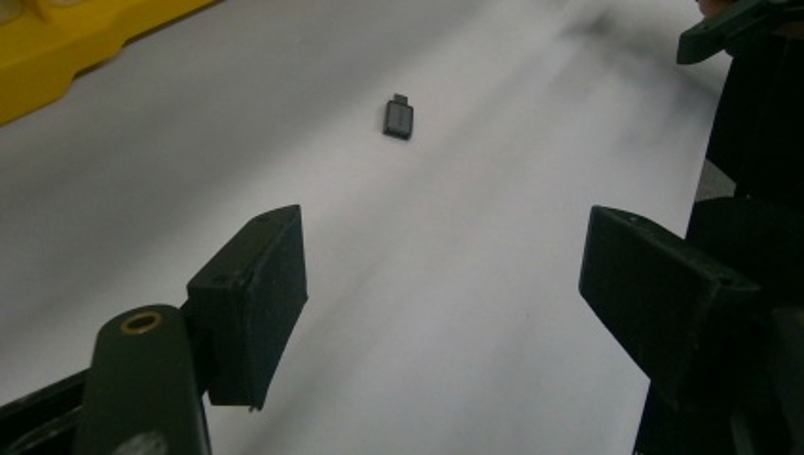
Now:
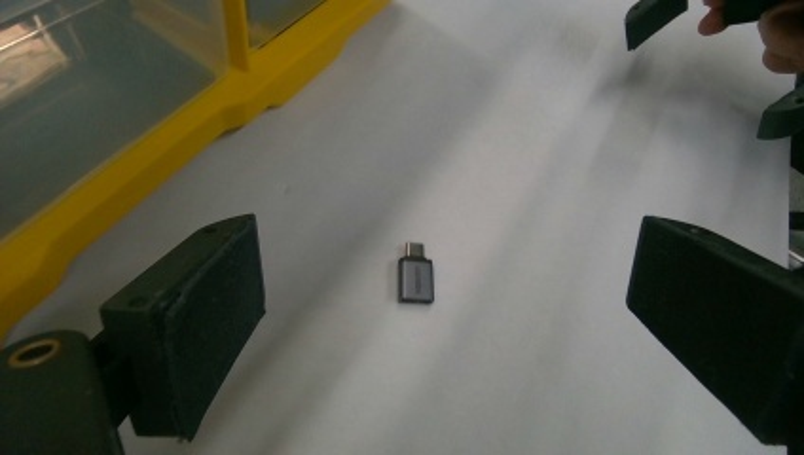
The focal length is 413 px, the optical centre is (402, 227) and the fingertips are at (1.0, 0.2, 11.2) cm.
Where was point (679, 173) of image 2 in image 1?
[623, 104]
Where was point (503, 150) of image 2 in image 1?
[481, 53]
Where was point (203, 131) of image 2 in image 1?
out of view
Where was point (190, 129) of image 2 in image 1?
out of view
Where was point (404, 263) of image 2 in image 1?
[391, 105]
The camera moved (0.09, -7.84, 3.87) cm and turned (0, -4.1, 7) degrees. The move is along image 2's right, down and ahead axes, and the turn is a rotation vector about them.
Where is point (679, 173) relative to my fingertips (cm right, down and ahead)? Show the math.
In image 1: (623, 104)
Lens distortion: small
Without the rotation = (623, 104) rotated by (0, 4.1, -7) degrees = (645, 70)
Shift in y = 70 - 173 = -103 px
Pixels from centre = 70 - 227 = -157 px
Depth = (focal length * move down - pixels from centre * move ahead) / shift = (413 * (-7.84) - (-157) * 3.87) / (-103) = (-3237.92 - (-607.59)) / (-103) = -2630.33 / (-103) = 25.5 cm
Right of the camera ≈ 17.3 cm
Down from the camera ≈ -3.4 cm
From the fingertips = (right, down, depth) - fingertips = (17.3, -3.4, 25.5) - (1.0, 0.2, 11.2) = (16.3, -3.6, 14.3) cm
Between the fingers? no
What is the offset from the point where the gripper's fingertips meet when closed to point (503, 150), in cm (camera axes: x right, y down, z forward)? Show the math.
In image 1: (481, 53)
Lens distortion: small
Without the rotation = (481, 53) rotated by (0, 4.1, -7) degrees = (490, 40)
Shift in y = 40 - 150 = -110 px
Pixels from centre = 40 - 227 = -187 px
Depth = (focal length * move down - pixels from centre * move ahead) / shift = (413 * (-7.84) - (-187) * 3.87) / (-110) = (-3237.92 - (-723.69)) / (-110) = -2514.23 / (-110) = 22.9 cm
Right of the camera = (x - centre x) * depth / focal length = (503 - 402) * 22.9 / 413 = 5.6 cm
Down from the camera = (y - centre y) * depth / focal length = (150 - 227) * 22.9 / 413 = -4.3 cm
From the fingertips = (right, down, depth) - fingertips = (5.6, -4.3, 22.9) - (1.0, 0.2, 11.2) = (4.6, -4.5, 11.7) cm
Between the fingers? no
